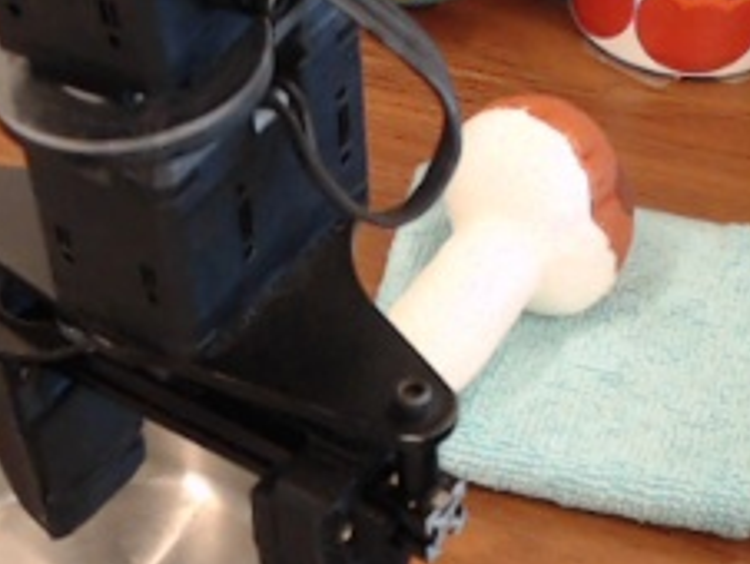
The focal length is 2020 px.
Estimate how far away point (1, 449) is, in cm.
34.6
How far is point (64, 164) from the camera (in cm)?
26.4
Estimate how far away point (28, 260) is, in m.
0.313
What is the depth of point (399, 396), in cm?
28.5
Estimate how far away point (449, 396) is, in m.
0.284
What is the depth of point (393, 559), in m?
0.332
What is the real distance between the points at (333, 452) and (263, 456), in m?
0.018
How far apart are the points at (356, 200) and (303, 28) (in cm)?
3.9
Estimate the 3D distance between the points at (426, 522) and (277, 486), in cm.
2.3
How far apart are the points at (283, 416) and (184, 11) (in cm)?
7.5
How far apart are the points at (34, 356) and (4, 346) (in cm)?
0.6
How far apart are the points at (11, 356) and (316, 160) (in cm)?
6.2
